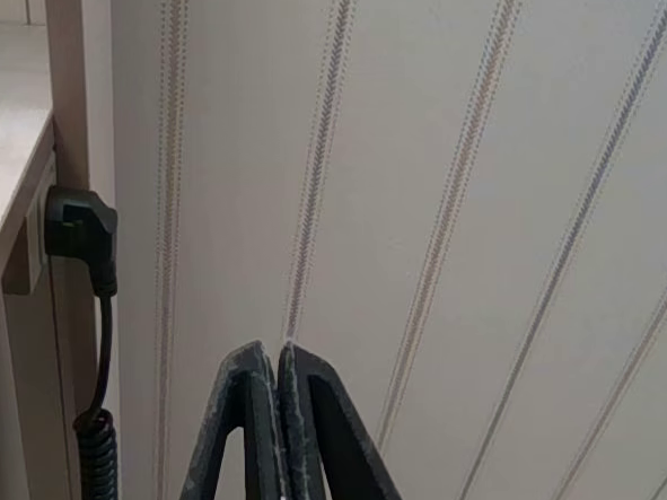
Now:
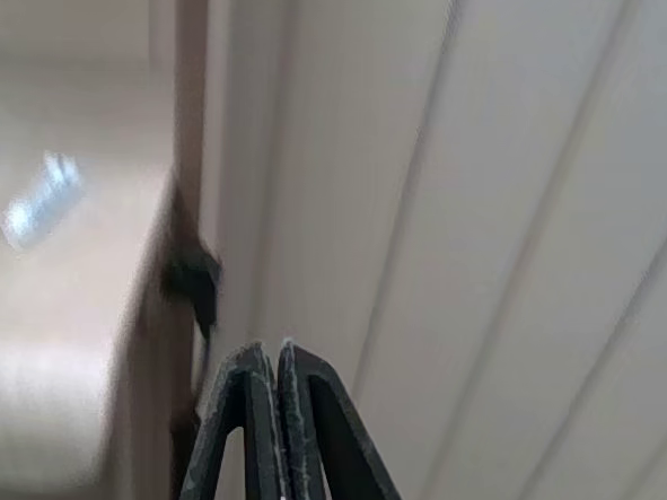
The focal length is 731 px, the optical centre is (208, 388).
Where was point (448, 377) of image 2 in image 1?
[376, 368]
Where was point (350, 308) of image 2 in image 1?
[267, 297]
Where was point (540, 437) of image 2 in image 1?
[474, 427]
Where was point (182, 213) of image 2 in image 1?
[66, 160]
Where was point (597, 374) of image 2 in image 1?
[527, 352]
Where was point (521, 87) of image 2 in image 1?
[427, 36]
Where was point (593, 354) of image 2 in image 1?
[521, 331]
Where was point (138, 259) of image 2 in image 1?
[7, 188]
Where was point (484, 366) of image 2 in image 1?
[412, 352]
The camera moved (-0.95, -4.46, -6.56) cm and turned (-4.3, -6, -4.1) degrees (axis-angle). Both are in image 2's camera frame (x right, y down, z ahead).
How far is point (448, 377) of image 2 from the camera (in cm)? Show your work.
Match in image 1: (376, 368)
Lens distortion: small
Corrected for the turn = (376, 368) rotated by (4.3, 6, 4.1) degrees = (463, 327)
Parallax in y = 327 − 377 = -50 px
Pixels from centre = 327 − 388 = -61 px
Depth = (focal length × move down − pixels from centre × move ahead) / parallax = (731 × (-4.46) − (-61) × (-6.56)) / (-50) = (-3260.26 − 400.16) / (-50) = -3660.42 / (-50) = 73.2 cm
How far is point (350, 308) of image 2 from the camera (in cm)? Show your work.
Match in image 1: (267, 297)
Lens distortion: small
Corrected for the turn = (267, 297) rotated by (4.3, 6, 4.1) degrees = (355, 246)
Parallax in y = 246 − 308 = -62 px
Pixels from centre = 246 − 388 = -142 px
Depth = (focal length × move down − pixels from centre × move ahead) / parallax = (731 × (-4.46) − (-142) × (-6.56)) / (-62) = (-3260.26 − 931.52) / (-62) = -4191.78 / (-62) = 67.6 cm
